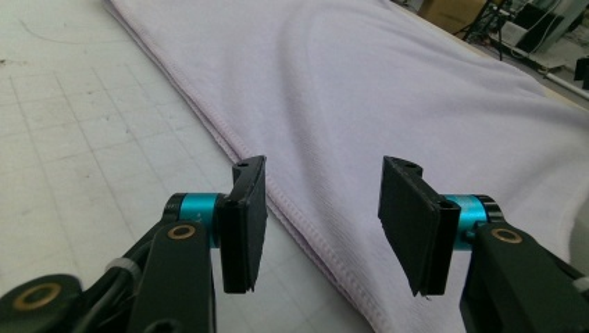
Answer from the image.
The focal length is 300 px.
distance camera to pixel (x=75, y=221) (millimetres): 119
pixel (x=15, y=224) z-depth (millimetres): 113
line length pixel (x=75, y=221) to pixel (x=432, y=255) (millimetres): 129
3D distance between pixel (x=470, y=314) and pixel (x=86, y=249) (millimetres): 127
deeper of pixel (x=391, y=58) and pixel (x=432, y=255): pixel (x=391, y=58)
which nearer pixel (x=470, y=314) or pixel (x=86, y=249): pixel (x=470, y=314)
